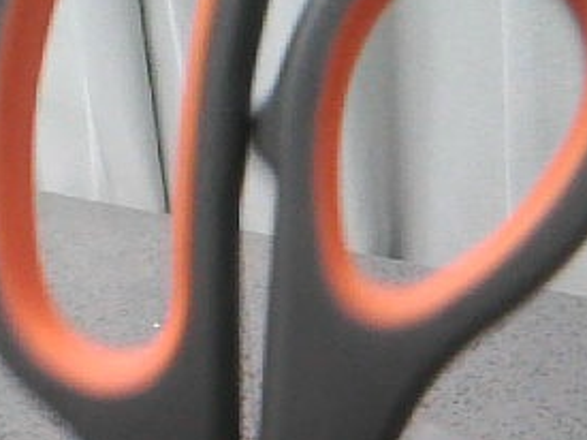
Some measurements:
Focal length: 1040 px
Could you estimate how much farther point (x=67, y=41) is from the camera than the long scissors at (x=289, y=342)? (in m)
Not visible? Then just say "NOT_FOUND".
0.644 metres
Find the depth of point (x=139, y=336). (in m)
0.508 metres
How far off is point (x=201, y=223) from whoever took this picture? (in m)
0.098 metres
